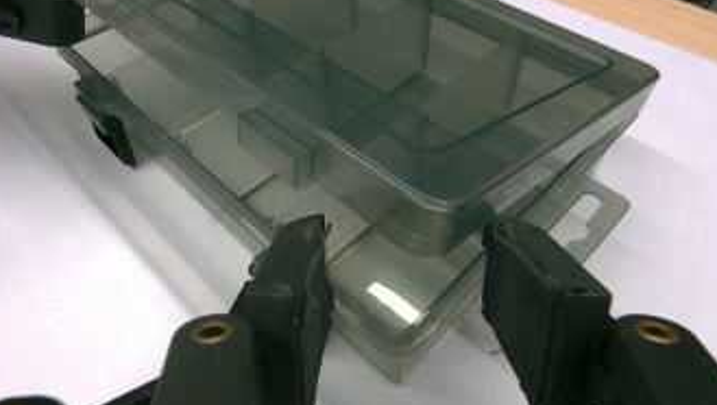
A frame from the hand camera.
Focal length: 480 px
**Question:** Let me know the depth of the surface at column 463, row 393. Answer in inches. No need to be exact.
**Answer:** 6

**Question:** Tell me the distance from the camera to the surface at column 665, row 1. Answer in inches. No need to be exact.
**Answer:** 13

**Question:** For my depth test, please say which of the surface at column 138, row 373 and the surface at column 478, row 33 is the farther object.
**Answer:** surface at column 478, row 33

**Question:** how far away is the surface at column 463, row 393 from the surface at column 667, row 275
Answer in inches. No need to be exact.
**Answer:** 3

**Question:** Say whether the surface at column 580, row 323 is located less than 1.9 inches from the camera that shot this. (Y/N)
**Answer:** N

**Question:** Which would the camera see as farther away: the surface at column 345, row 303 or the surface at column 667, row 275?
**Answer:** surface at column 667, row 275

